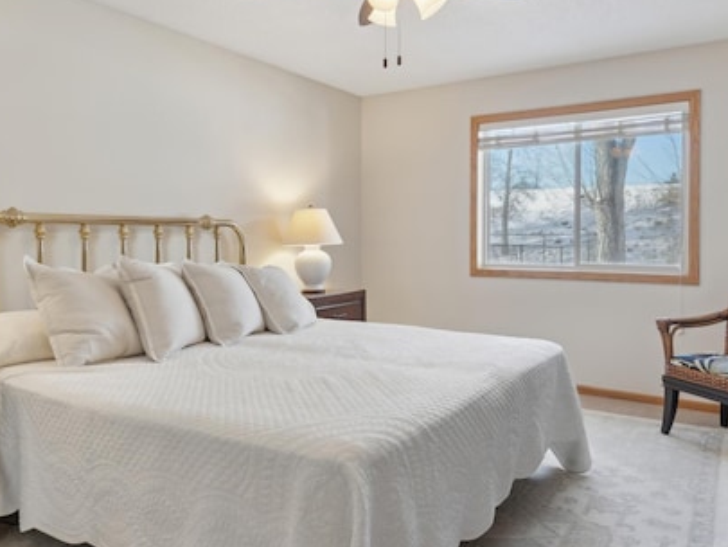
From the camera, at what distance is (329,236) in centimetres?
429

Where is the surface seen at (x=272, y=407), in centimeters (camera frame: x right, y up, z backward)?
(-28, -41, -185)

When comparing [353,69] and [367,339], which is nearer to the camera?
[367,339]

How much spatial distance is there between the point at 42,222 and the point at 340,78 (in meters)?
2.64

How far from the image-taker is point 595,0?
3.19m

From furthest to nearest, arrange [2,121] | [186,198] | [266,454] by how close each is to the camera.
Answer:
[186,198] → [2,121] → [266,454]

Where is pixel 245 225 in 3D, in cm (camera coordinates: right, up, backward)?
(-83, 33, -415)

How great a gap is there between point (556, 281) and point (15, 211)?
142 inches

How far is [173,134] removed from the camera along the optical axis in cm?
356

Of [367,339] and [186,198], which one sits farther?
[186,198]

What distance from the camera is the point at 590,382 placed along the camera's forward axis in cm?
450

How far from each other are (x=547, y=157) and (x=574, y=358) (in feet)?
4.97

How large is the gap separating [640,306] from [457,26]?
2.29 metres

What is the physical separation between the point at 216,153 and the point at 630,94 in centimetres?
285

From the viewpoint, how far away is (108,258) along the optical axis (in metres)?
3.23

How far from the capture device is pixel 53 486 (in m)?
2.03

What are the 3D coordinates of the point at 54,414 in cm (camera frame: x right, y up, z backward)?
(-105, -47, -201)

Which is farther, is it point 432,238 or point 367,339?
point 432,238

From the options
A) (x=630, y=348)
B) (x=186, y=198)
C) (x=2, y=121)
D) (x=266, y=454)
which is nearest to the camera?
(x=266, y=454)

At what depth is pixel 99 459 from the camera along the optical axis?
1885 mm

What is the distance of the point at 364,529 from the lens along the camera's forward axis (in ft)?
4.73

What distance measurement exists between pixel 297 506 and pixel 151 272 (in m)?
1.59

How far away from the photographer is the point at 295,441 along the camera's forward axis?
1589 millimetres
